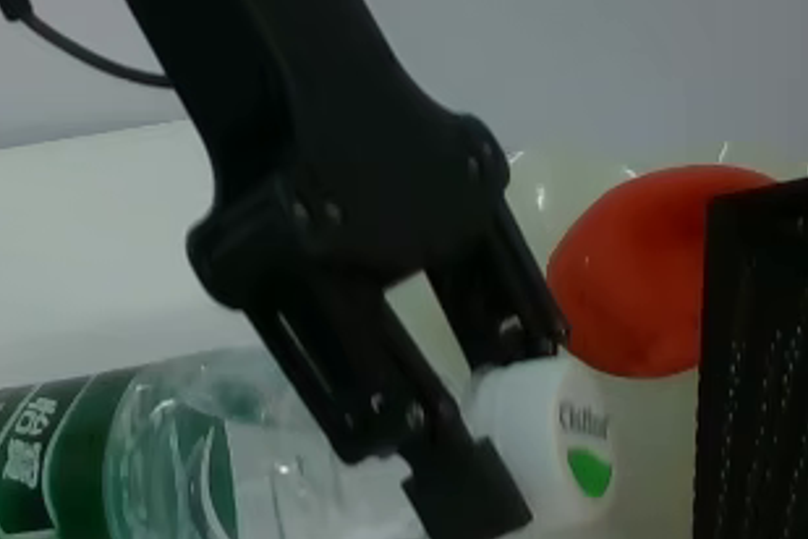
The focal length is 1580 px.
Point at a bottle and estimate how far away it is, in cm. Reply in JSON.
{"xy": [171, 495], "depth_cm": 32.2}
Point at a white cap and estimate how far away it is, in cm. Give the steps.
Position in the image: (542, 412)
Edge pixels: (525, 365), (565, 525)
Size in pixels = √((565 − 525)² + (525 − 365)²) = 165 px
Real size ≈ 3.2 cm
Depth = focal length × real size / size in pixels = 1580 × 3.2 / 165 = 30.6 cm
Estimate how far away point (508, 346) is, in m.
0.318
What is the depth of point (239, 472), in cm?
31.8
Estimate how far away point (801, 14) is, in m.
0.630
